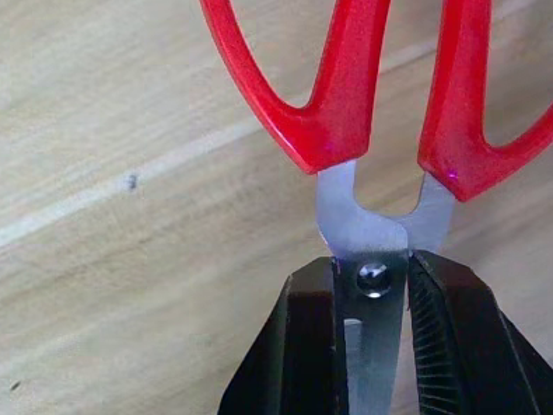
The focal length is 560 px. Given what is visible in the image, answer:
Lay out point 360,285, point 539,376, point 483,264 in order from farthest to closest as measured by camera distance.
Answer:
point 483,264 > point 360,285 > point 539,376

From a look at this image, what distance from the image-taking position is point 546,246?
127 mm

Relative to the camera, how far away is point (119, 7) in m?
0.151

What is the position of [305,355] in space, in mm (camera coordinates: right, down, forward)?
(4, 19, 70)

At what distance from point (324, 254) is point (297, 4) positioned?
0.065 m

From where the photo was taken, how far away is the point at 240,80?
10.4 cm

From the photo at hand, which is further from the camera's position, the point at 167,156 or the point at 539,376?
the point at 167,156

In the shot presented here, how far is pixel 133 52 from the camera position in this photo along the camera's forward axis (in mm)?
148

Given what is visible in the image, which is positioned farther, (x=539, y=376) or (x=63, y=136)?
(x=63, y=136)

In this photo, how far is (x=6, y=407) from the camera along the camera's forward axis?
0.453ft

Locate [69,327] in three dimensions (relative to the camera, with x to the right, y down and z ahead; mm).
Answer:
(-51, 30, 139)

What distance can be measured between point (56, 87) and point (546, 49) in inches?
4.95

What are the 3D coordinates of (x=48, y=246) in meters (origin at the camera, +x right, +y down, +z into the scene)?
(-0.057, 0.010, 0.143)

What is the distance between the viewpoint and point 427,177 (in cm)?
9.9

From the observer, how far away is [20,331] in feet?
0.461

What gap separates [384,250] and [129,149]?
0.076 m

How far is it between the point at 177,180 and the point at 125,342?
0.042 metres

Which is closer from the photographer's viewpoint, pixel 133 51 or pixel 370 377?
pixel 370 377

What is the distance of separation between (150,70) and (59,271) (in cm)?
5.6

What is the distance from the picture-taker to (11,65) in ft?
0.498

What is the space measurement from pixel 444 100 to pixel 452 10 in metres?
0.016

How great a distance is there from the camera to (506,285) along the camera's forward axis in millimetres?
126

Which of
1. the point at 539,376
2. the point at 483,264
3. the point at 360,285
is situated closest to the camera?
the point at 539,376
